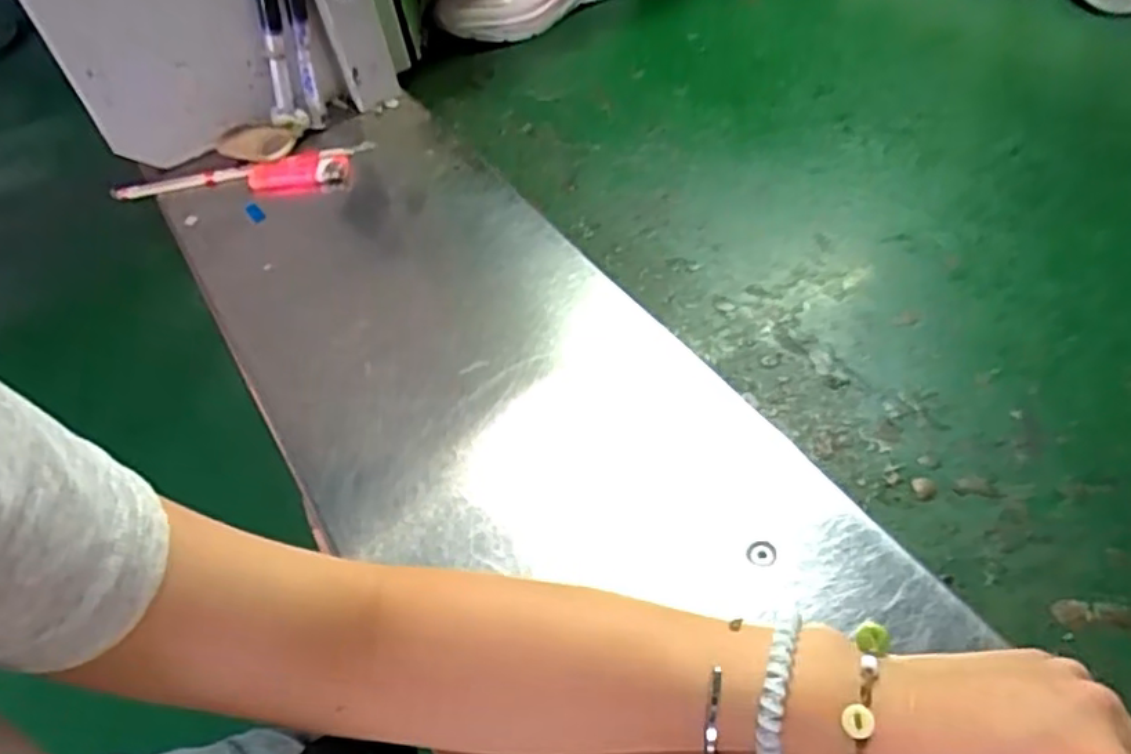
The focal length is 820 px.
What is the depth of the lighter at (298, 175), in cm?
66.8
